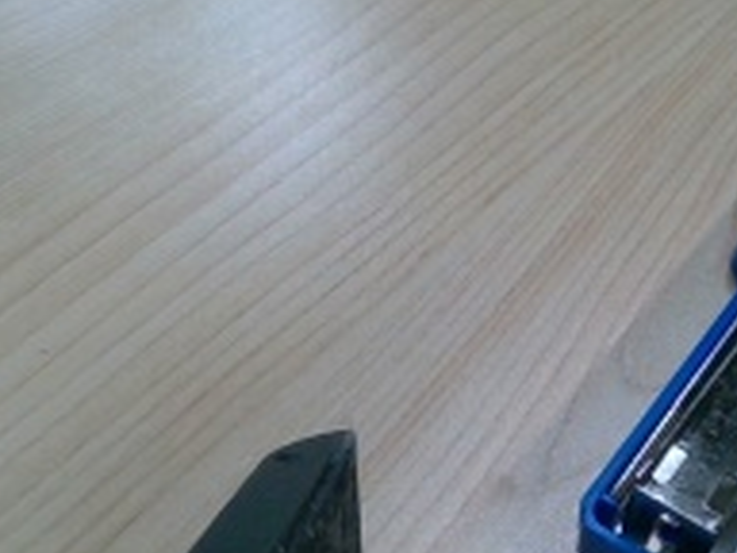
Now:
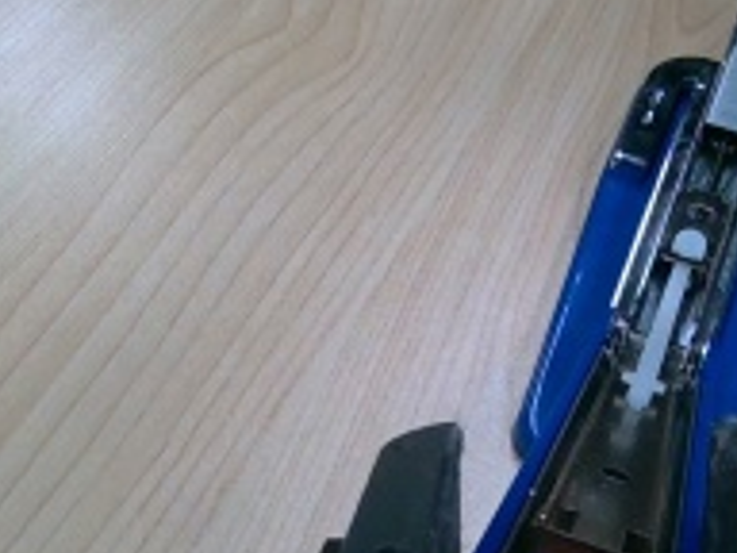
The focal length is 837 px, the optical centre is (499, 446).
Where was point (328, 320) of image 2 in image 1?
[558, 135]
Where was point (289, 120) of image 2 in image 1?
out of view
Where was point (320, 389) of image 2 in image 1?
[539, 189]
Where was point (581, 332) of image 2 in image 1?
out of view
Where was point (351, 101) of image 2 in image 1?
out of view
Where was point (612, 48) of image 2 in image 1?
out of view
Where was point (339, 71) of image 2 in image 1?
out of view
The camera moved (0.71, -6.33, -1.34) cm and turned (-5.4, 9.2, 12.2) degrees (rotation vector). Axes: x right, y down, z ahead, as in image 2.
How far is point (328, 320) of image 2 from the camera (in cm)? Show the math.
In image 1: (558, 135)
Lens distortion: small
Without the rotation = (558, 135) rotated by (5.4, -9.2, -12.2) degrees = (345, 48)
Shift in y = 48 - 320 = -272 px
Pixels from centre = 48 - 446 = -398 px
Depth = (focal length × move down - pixels from centre × move ahead) / shift = (837 × (-6.33) - (-398) × (-1.34)) / (-272) = (-5298.21 - 533.32) / (-272) = -5831.53 / (-272) = 21.4 cm
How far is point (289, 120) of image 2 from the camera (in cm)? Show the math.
In image 1: out of view, so can't triangulate
Depth ≈ 24.2 cm
